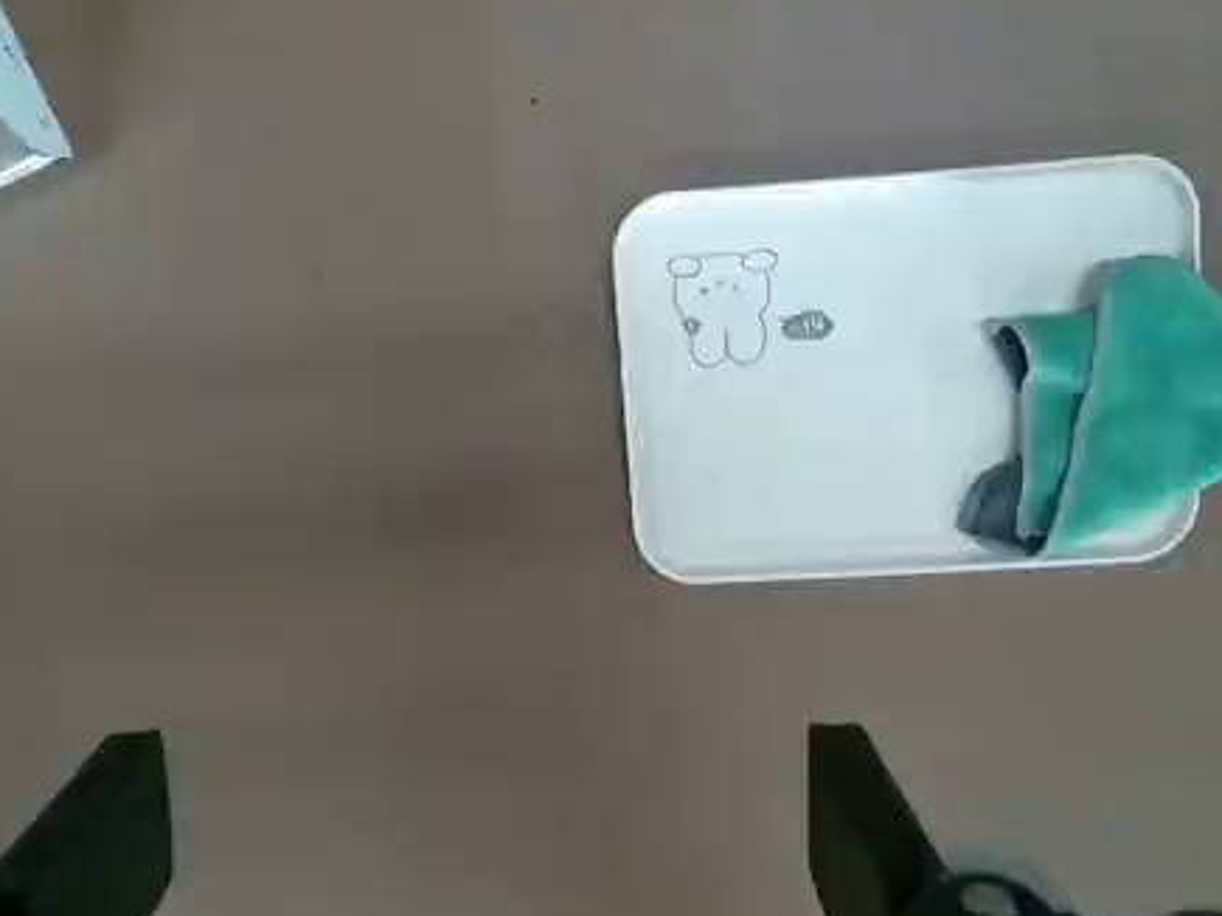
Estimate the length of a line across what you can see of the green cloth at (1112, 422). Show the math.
Physical span ≈ 10.9 cm
Edge pixels: (1059, 316), (1156, 510)
Span in the image = sqrt((1156 - 1059)^2 + (510 - 316)^2) = 217 px
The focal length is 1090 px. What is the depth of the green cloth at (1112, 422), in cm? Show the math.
Distance from the camera = focal length * physical span / span in the image = 1090 * 10.9 / 217 = 54.8 cm
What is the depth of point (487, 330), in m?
0.61
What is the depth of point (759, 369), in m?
0.60
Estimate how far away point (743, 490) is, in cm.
61.5
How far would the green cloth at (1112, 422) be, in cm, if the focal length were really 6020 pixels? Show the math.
Distance from the camera = focal length * physical span / span in the image = 6020 * 10.9 / 217 = 302.4 cm
